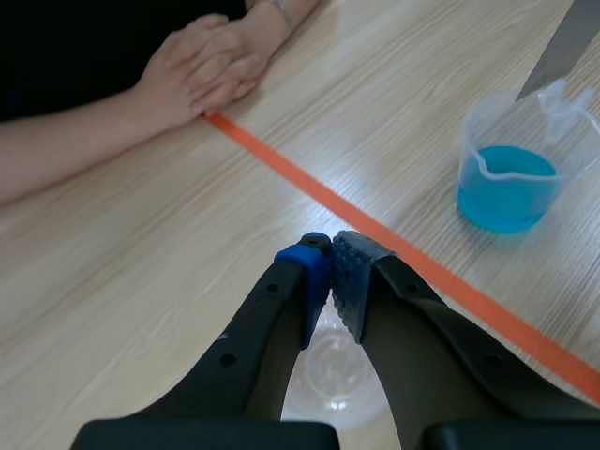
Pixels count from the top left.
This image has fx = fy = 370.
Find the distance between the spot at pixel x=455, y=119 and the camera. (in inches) The depth is 16.0 in.
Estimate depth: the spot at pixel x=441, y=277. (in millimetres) I'd say 308 mm.
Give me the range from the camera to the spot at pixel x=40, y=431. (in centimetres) It's about 29.3 cm away.
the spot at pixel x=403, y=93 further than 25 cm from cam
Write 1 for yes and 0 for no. 1
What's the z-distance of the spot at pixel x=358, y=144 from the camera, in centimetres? Its depth is about 40.8 cm.
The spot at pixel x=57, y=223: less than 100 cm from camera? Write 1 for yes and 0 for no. 1
